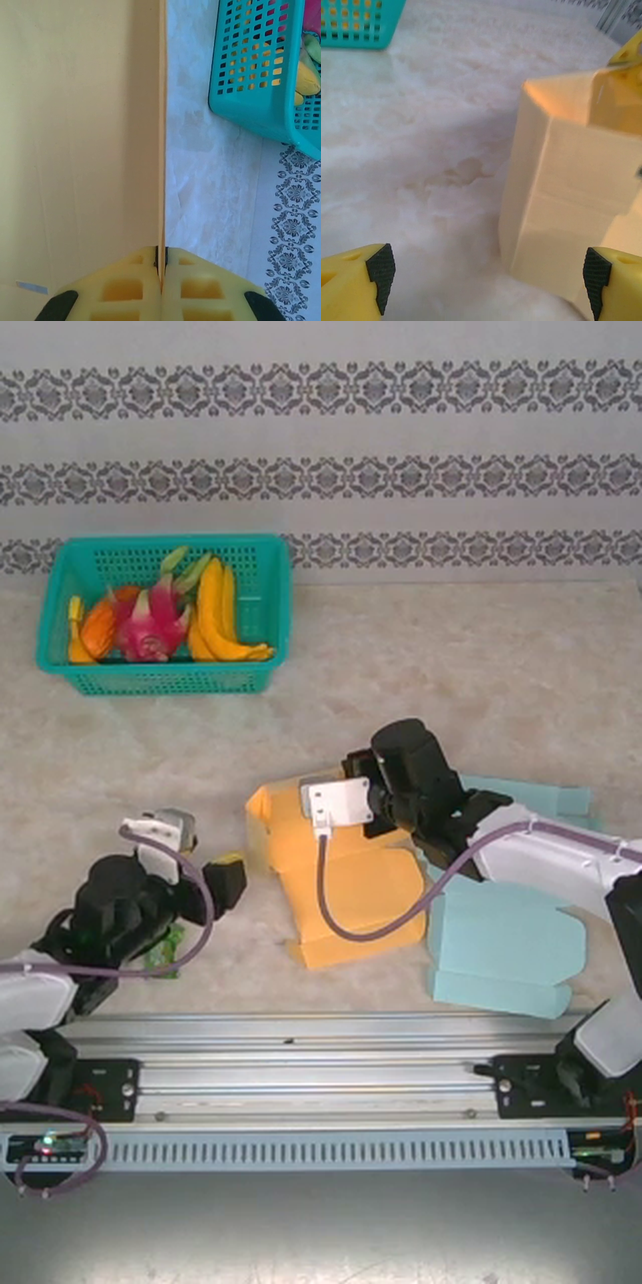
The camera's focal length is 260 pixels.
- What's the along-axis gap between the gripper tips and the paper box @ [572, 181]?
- 1.1 inches.
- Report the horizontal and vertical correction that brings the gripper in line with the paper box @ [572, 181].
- Right by 1.4 inches, up by 0.6 inches.
